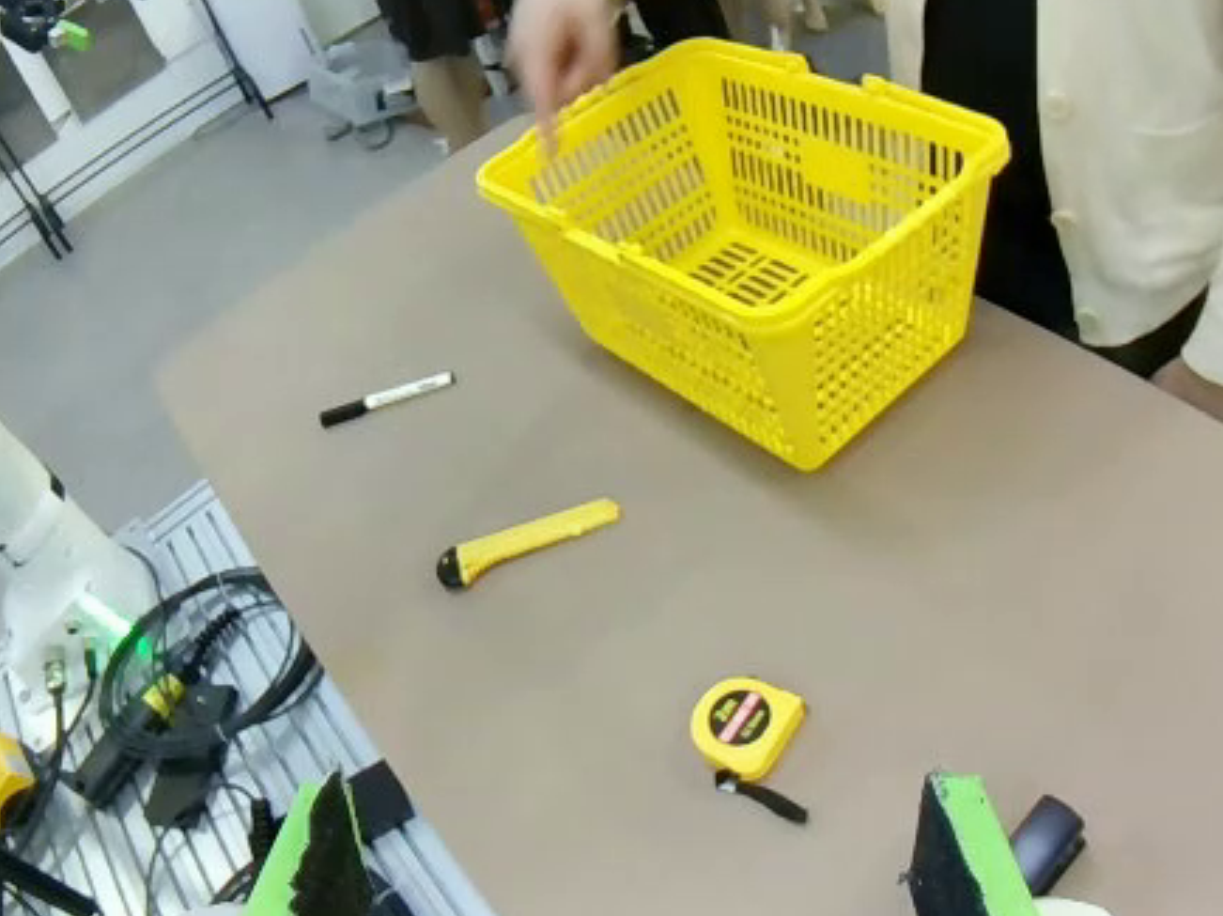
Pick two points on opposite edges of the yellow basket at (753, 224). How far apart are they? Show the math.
Actual span ≈ 27.6 cm
Edges: (647, 371), (831, 80)
Span in the image = √((831 − 647)² + (371 − 80)²) = 344 px
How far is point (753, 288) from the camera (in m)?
0.892
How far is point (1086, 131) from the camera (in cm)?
68.6
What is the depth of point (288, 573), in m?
0.829
